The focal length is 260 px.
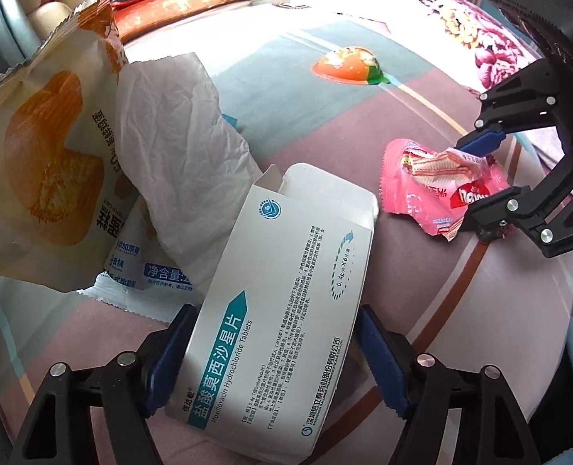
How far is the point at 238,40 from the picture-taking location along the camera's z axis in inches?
9.17

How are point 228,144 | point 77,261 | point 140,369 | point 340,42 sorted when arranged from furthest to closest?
point 340,42 > point 228,144 > point 77,261 > point 140,369

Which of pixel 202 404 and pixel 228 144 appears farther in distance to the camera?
pixel 228 144

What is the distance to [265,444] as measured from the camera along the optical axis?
71 mm

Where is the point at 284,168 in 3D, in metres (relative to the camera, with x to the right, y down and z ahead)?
(-0.001, -0.040, 0.155)

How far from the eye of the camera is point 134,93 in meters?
0.083

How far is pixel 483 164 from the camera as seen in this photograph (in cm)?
13.5

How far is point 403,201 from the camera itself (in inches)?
5.28

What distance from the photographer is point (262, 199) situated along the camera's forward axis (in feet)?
0.357

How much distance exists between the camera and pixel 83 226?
0.283ft

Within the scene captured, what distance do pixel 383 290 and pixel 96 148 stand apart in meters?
0.154

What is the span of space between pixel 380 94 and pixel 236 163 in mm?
163

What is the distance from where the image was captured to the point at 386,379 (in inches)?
2.88

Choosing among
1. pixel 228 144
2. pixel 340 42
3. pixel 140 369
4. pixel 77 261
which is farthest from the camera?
pixel 340 42

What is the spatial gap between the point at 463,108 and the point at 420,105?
71 millimetres

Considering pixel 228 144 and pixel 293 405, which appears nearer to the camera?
pixel 293 405

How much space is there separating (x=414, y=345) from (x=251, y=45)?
1.013ft

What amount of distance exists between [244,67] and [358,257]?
208mm

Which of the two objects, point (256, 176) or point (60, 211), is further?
point (256, 176)

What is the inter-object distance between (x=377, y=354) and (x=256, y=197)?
8.1 centimetres

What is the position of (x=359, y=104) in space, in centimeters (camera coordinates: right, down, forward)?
(6.2, -10.7, 18.7)

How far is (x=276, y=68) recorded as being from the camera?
8.06 inches

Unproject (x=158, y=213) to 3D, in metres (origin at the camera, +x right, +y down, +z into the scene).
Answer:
(-0.050, -0.008, 0.091)
